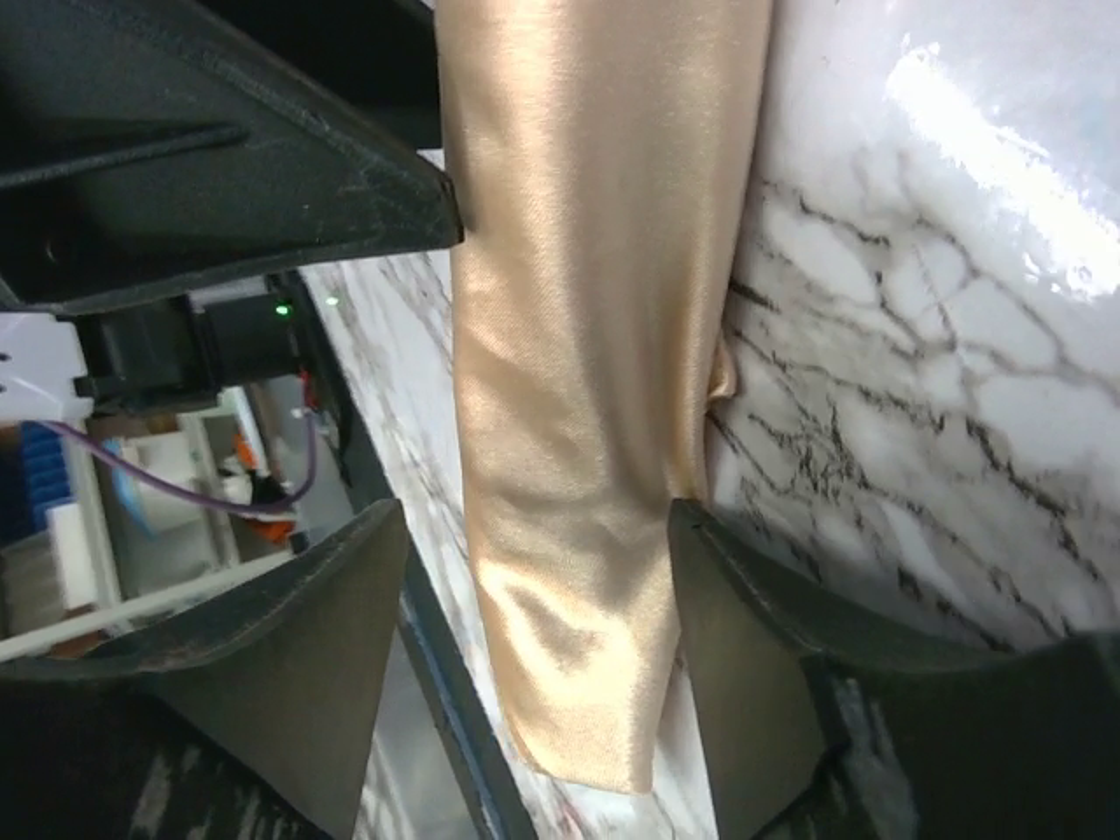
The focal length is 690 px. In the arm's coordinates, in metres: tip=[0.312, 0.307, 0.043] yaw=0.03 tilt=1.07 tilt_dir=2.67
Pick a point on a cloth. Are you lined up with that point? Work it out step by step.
Cloth: pixel (601, 118)
Going straight down, the gripper lands at: (536, 514)
Error right in the picture ≈ 0.017 m
Error up in the picture ≈ 0.079 m
Picture right, in the arm's axes = (cos(yaw), sin(yaw)) = (cos(0.03), sin(0.03)) = (1.000, 0.030)
Picture up, in the arm's axes = (-sin(yaw), cos(yaw)) = (-0.030, 1.000)
Move = error right * picture right + error up * picture up = 0.017 * (1.000, 0.030) + 0.079 * (-0.030, 1.000) = (0.015, 0.080) m
New position = tip + move = (0.312, 0.307) + (0.015, 0.080) = (0.327, 0.387) m
Distance to move = sqrt(0.015^2 + 0.080^2) = 0.081 m
Lined up (within 0.02 m)? 0.081 >= 0.02, so no
